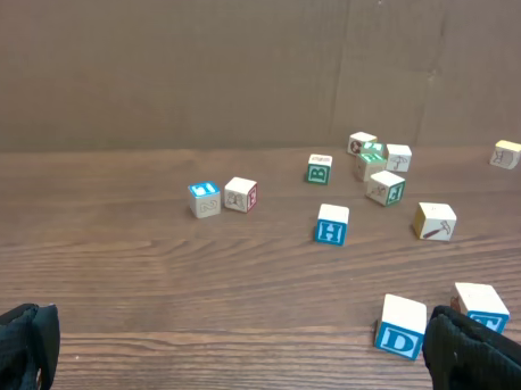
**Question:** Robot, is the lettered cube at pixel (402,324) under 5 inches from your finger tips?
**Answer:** no

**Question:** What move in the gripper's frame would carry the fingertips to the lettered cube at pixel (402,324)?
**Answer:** right: 4.9 inches, down: 4.9 inches and forward: 4.9 inches

